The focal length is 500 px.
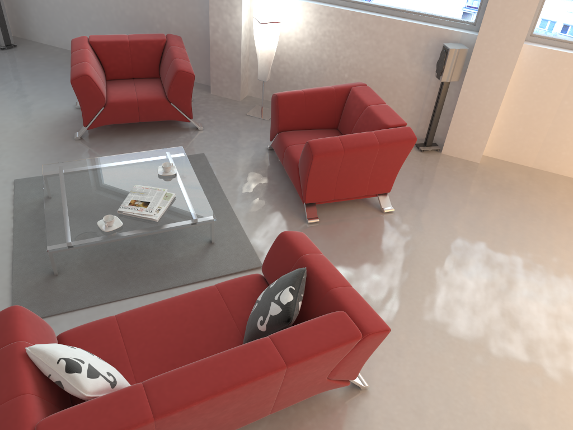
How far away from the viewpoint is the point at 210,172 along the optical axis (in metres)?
4.67

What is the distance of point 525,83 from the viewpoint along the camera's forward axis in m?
4.79

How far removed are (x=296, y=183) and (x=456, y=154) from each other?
6.60 ft

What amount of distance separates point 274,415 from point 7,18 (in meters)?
6.34

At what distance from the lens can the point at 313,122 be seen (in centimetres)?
469

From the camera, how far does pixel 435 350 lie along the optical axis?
3239mm

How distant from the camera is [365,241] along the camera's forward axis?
406 cm

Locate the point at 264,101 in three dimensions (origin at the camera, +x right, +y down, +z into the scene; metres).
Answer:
(-0.27, -1.37, 5.99)

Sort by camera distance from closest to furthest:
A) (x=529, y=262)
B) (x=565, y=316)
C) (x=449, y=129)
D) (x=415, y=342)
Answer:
(x=415, y=342)
(x=565, y=316)
(x=529, y=262)
(x=449, y=129)

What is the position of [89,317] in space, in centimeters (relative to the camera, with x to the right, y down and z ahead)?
(-129, 67, 324)

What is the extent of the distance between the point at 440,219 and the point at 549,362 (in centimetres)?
150

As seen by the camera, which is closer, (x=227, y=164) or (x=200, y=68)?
(x=227, y=164)

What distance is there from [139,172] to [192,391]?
95.5 inches

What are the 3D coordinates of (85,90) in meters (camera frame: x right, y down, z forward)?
(-1.89, -1.17, 4.67)

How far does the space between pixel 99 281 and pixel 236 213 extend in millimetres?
1258

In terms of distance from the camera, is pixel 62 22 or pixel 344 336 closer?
pixel 344 336

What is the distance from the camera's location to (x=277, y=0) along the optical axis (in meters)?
4.90

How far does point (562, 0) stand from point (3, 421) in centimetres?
513

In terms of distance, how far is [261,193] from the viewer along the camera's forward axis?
14.7ft

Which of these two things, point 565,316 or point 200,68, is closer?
point 565,316

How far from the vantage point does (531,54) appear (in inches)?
183

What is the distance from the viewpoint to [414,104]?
534cm

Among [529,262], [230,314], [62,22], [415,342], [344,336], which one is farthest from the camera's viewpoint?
[62,22]
